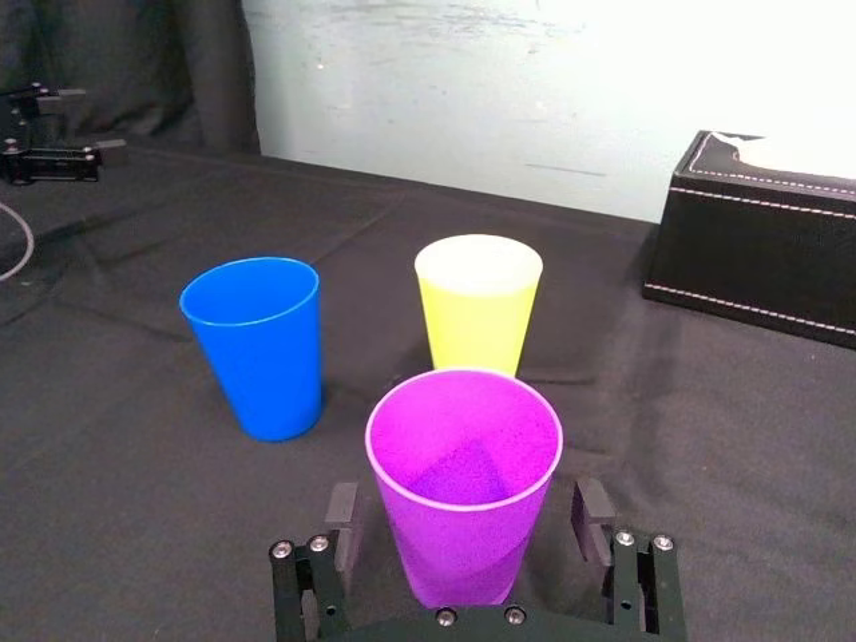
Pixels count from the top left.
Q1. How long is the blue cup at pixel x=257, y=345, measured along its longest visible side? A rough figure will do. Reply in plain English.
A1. 4 in or so.

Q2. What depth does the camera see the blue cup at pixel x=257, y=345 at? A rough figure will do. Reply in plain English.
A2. About 9 in from the camera.

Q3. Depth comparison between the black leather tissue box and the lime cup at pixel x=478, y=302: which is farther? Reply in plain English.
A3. The black leather tissue box is the more distant one.

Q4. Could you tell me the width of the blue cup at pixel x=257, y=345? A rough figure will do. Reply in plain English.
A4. About 2 in across.

